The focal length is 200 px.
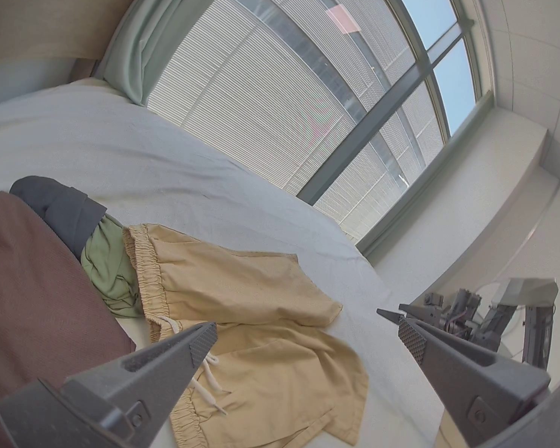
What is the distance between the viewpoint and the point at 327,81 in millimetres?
1110

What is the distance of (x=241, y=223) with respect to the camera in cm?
58.3

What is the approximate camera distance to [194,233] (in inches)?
15.81

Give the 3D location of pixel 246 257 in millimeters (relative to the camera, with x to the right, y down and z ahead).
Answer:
(-79, 78, 454)

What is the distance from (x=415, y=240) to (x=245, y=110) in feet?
6.57

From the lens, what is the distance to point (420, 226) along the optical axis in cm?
177.5

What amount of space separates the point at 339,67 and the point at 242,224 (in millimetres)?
1279

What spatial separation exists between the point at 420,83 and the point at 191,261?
2132 millimetres

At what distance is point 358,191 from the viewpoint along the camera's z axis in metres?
1.72

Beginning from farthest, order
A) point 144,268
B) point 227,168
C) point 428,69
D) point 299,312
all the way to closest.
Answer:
point 428,69 > point 227,168 > point 299,312 > point 144,268

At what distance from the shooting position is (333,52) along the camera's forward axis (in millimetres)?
993

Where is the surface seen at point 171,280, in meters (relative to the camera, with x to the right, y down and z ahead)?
(-0.134, 0.068, 0.220)

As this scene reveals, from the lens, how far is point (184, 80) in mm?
847

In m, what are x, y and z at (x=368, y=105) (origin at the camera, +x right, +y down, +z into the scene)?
(0.684, -0.951, 1.301)

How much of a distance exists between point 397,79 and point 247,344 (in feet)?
6.40

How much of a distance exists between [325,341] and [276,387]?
0.18 meters

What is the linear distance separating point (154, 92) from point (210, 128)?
0.38m

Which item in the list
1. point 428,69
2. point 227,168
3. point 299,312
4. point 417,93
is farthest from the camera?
point 417,93

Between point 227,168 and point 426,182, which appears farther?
point 426,182

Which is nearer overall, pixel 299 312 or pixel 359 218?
pixel 299 312

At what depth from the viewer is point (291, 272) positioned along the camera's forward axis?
0.52m

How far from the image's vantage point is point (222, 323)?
24.7 cm
